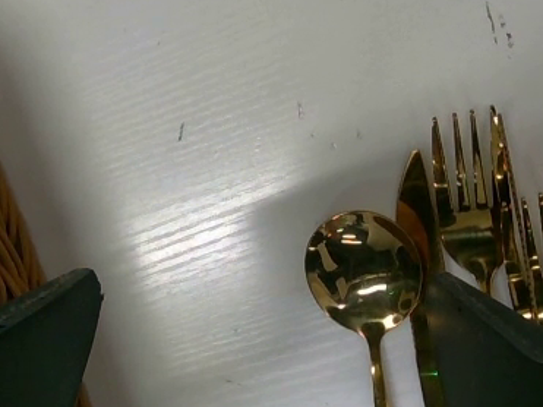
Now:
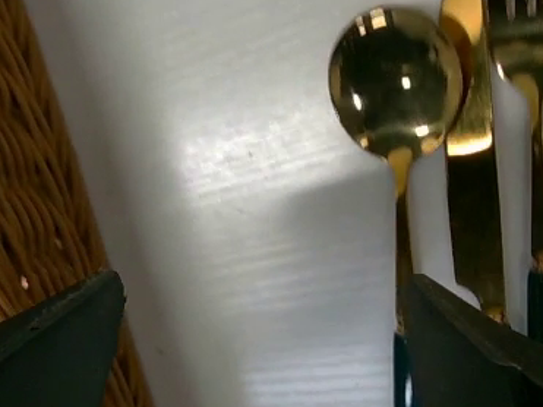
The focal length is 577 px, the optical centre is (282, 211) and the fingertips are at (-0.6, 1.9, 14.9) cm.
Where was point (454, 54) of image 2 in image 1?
[413, 247]
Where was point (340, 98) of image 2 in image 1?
[315, 282]
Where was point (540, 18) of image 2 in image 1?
[481, 215]
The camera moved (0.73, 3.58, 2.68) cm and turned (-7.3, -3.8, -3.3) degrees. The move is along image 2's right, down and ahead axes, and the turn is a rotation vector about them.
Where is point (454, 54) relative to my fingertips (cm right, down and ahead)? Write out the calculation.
Match in image 1: (413, 247)
Lens distortion: small
With the camera's turn undone = (413, 247) rotated by (7.3, 3.8, 3.3) degrees = (454, 182)
Shift in y = 182 - 54 = 128 px
Pixels from centre = 182 - 211 = -29 px
Depth = (focal length * move down - pixels from centre * move ahead) / shift = (577 * 3.58 - (-29) * 2.68) / 128 = (2065.66 - (-77.72)) / 128 = 2143.38 / 128 = 16.7 cm
Right of the camera = (x - centre x) * depth / focal length = (454 - 282) * 16.7 / 577 = 5.0 cm
Down from the camera = (y - centre y) * depth / focal length = (54 - 211) * 16.7 / 577 = -4.5 cm
From the fingertips = (right, down, depth) - fingertips = (5.0, -4.5, 16.7) - (-0.6, 1.9, 14.9) = (5.6, -6.4, 1.8) cm
Is that point where the fingertips would close? no
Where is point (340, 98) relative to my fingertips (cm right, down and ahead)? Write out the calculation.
Match in image 1: (315, 282)
Lens distortion: small
With the camera's turn undone = (315, 282) rotated by (7.3, 3.8, 3.3) degrees = (351, 211)
Shift in y = 211 - 98 = 113 px
Pixels from centre = 211 - 211 = 0 px
Depth = (focal length * move down - pixels from centre * move ahead) / shift = (577 * 3.58 - 0 * 2.68) / 113 = (2065.66 - 0) / 113 = 2065.66 / 113 = 18.3 cm
Right of the camera = (x - centre x) * depth / focal length = (340 - 282) * 18.3 / 577 = 1.8 cm
Down from the camera = (y - centre y) * depth / focal length = (98 - 211) * 18.3 / 577 = -3.6 cm
From the fingertips = (right, down, depth) - fingertips = (1.8, -3.6, 18.3) - (-0.6, 1.9, 14.9) = (2.4, -5.5, 3.4) cm
Is that point where the fingertips would close? no
